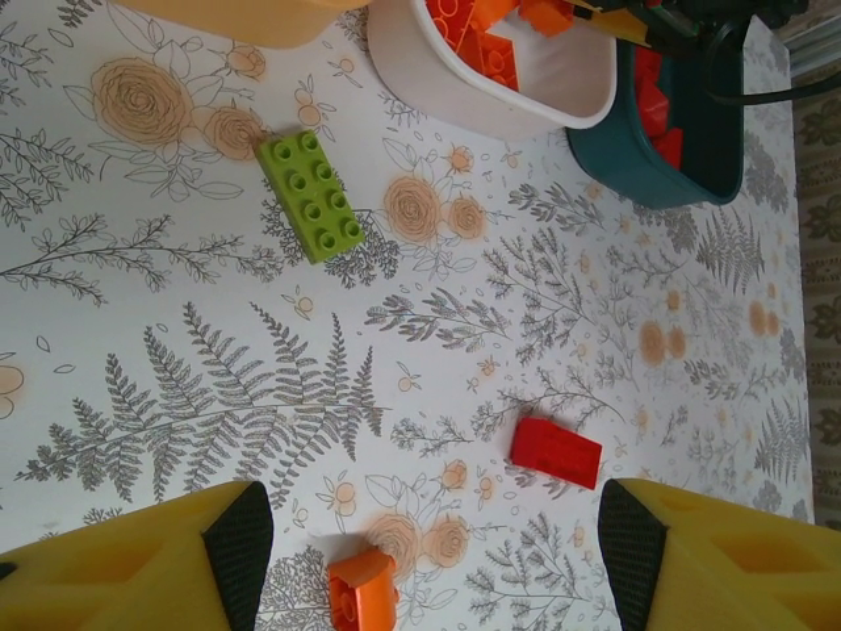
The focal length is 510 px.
- my fingertips and the orange lego located at (363, 594), less than 8 cm apart?
= No
- What distance is the red lego located at (547, 447) from the camera at? Measure in cm.
= 32.3
- alignment move for the green lego located at (293, 161)? Measure in cm. Count right and down as positive.
= (-6.8, -3.0)
- How far left or right, up or down, and forward or back must the fingertips move to reach the white bin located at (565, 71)? Measure in cm. Count right and down and forward as positive.
= (9.7, -7.1, 33.3)
- Would the hand remain short of the green lego located at (293, 161) following a 12 cm forward move along its axis?
= Yes
